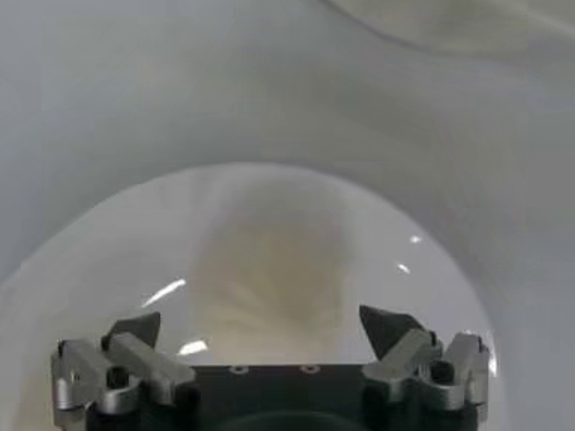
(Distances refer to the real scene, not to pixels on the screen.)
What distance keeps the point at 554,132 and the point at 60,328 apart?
1.095 ft

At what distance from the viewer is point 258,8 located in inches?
11.11

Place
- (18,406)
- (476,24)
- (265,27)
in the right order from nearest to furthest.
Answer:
1. (18,406)
2. (265,27)
3. (476,24)

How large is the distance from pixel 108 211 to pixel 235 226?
0.067 m

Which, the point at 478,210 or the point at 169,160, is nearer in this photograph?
the point at 169,160

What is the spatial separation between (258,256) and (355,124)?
0.330 ft

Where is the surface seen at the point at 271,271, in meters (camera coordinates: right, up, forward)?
(-0.009, -0.031, 0.277)

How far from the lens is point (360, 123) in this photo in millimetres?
303

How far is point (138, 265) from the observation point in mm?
250

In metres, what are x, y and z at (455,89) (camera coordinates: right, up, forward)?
(0.107, 0.081, 0.325)

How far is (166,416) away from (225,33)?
0.688 feet

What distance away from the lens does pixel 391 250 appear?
0.287 metres

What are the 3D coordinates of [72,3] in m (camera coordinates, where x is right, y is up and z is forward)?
(-0.114, 0.112, 0.249)

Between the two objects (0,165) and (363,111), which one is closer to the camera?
(0,165)

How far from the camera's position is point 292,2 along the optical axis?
0.948ft

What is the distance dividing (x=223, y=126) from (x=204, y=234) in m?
0.063

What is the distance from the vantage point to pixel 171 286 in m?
0.260

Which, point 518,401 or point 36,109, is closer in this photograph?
point 36,109

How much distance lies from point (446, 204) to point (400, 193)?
0.034 meters

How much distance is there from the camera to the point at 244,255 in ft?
0.887

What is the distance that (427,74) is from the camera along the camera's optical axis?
0.318 m

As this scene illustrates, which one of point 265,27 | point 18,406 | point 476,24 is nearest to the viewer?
point 18,406

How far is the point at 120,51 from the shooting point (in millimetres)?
257
